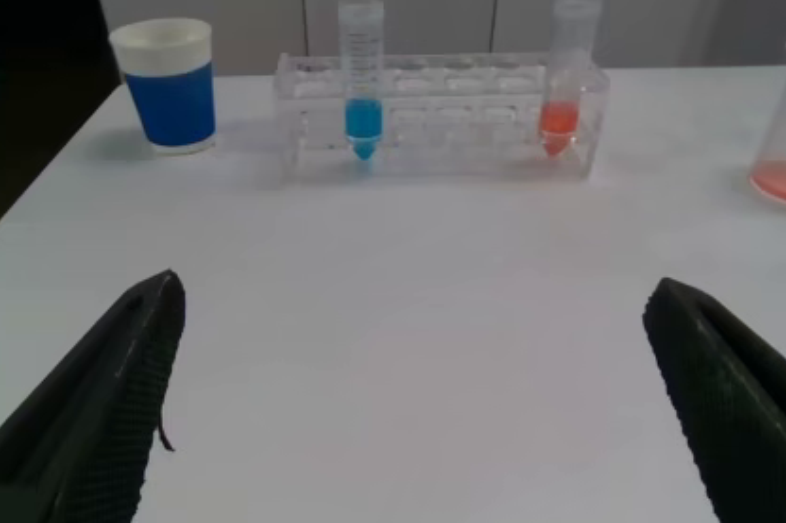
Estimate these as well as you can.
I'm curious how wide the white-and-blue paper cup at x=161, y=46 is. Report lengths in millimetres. 64 millimetres.
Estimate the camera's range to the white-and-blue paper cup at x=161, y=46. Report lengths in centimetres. 45.0 centimetres.
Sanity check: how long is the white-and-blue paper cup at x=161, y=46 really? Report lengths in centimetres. 10.7 centimetres.
